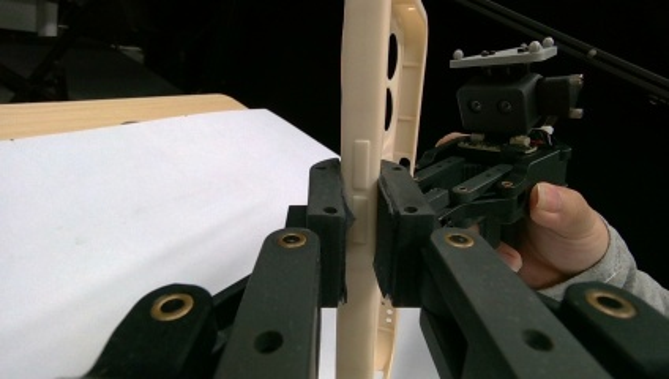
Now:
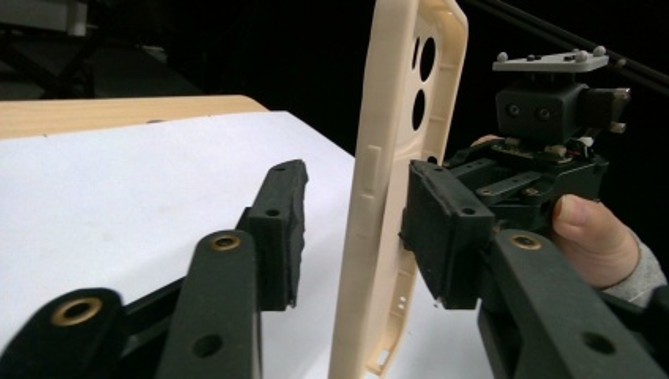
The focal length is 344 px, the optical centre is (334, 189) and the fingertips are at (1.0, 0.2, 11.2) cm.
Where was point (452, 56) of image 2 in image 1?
[414, 53]
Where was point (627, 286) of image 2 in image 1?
[601, 268]
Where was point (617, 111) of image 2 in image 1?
[573, 97]
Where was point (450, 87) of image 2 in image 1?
[415, 85]
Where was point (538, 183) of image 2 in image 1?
[511, 176]
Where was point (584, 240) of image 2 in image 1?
[561, 226]
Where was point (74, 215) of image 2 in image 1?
[45, 220]
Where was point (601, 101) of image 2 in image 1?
[558, 89]
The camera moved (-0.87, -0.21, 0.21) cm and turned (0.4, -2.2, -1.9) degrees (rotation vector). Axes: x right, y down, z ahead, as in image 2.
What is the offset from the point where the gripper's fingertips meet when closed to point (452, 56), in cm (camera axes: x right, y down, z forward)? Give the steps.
Match in image 1: (414, 53)
Lens distortion: small
With the camera's turn undone = (414, 53) rotated by (-0.4, 2.2, 1.9) degrees = (432, 57)
Disparity in x = 432 - 452 = -20 px
Pixels from centre = 432 - 334 = 98 px
Depth = (focal length * move right - pixels from centre * move ahead) / disparity = (344 * (-0.87) - 98 * 0.21) / (-20) = (-299.28 - 20.58) / (-20) = -319.86 / (-20) = 16.0 cm
Right of the camera = (x - centre x) * depth / focal length = (452 - 334) * 16.0 / 344 = 5.5 cm
Down from the camera = (y - centre y) * depth / focal length = (56 - 189) * 16.0 / 344 = -6.2 cm
Offset = (right, down, depth) - fingertips = (5.5, -6.2, 16.0) - (1.0, 0.2, 11.2) = (4.5, -6.4, 4.8) cm
Between the fingers? no
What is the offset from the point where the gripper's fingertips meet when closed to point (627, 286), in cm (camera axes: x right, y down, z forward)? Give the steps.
Match in image 1: (601, 268)
Lens distortion: small
With the camera's turn undone = (601, 268) rotated by (-0.4, 2.2, 1.9) degrees = (620, 282)
Disparity in x = 620 - 627 = -7 px, too small to triangulate
Estimated depth ≈ 23.5 cm
Right of the camera ≈ 20.3 cm
Down from the camera ≈ 6.7 cm
Offset = (right, down, depth) - fingertips = (20.3, 6.7, 23.5) - (1.0, 0.2, 11.2) = (19.3, 6.5, 12.3) cm
Between the fingers? no
